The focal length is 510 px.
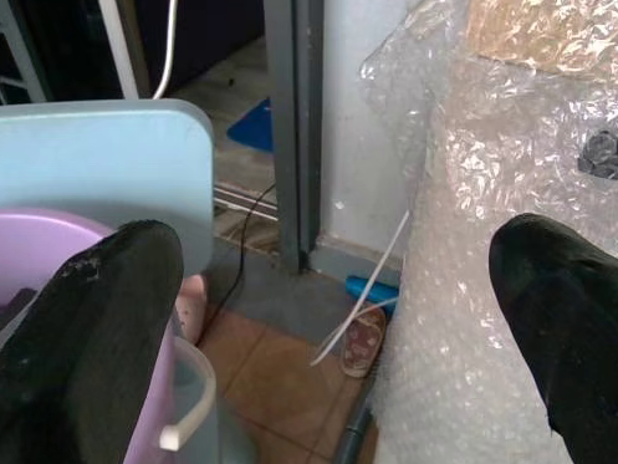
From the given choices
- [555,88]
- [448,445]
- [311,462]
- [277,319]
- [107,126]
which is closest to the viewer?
[555,88]

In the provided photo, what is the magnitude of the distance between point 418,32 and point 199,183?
1.000 ft

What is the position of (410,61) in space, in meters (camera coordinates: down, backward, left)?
(-0.076, -0.223, -0.045)

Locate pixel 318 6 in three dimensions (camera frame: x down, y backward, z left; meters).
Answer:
(-0.357, -0.792, -0.016)

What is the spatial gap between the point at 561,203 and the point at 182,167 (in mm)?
344

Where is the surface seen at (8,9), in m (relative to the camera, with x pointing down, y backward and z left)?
(-0.472, -1.057, 0.639)

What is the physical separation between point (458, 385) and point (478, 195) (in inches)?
4.42

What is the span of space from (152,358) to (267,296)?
1007mm

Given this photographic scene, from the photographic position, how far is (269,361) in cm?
99.1

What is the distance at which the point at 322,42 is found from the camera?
840mm

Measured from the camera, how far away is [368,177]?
964 mm

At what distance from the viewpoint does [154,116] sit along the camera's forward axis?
0.431m

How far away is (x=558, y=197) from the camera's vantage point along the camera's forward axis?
19.9 cm

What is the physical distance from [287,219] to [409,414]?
0.741 m

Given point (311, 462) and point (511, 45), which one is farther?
point (311, 462)

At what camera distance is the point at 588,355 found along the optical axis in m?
0.071

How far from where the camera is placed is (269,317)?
3.450 ft

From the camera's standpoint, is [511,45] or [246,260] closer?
[511,45]

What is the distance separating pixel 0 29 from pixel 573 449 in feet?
4.428

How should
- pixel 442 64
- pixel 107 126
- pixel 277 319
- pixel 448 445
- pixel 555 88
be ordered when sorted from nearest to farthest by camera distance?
1. pixel 555 88
2. pixel 442 64
3. pixel 448 445
4. pixel 107 126
5. pixel 277 319

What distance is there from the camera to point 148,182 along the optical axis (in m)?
0.468

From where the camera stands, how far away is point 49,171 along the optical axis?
1.474 feet

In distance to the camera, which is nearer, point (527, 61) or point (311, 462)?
point (527, 61)
